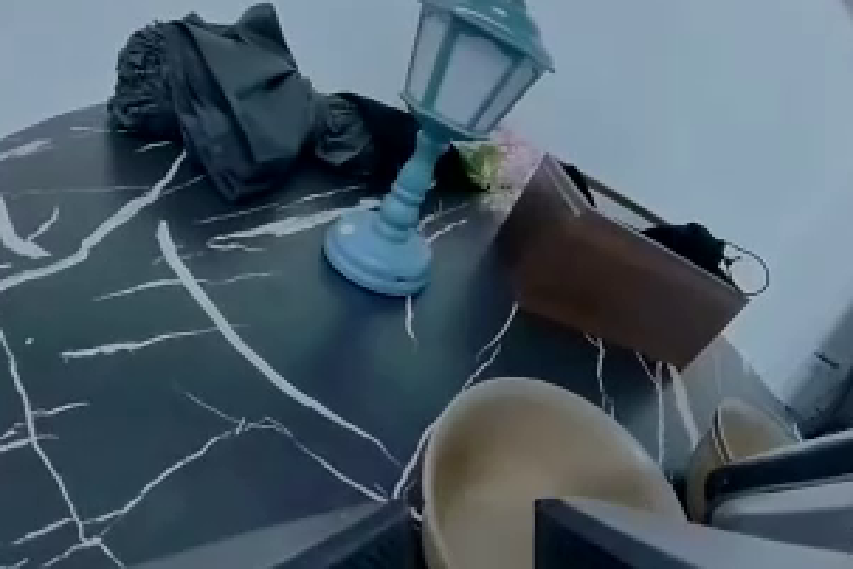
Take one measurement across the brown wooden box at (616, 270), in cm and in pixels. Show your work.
Actual size ≈ 8.8 cm
Edge pixels: (576, 327), (640, 238)
Apparent size = √((640 − 576)² + (327 − 238)²) = 110 px
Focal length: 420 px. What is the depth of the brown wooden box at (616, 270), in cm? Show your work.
Distance from the camera = focal length × actual size ÷ apparent size = 420 × 8.8 ÷ 110 = 33.6 cm
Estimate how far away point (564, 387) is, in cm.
27.9
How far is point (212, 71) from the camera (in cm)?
23.0
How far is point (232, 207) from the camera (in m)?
0.251
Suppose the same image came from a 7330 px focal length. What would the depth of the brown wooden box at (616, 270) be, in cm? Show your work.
Distance from the camera = focal length × actual size ÷ apparent size = 7330 × 8.8 ÷ 110 = 586.4 cm
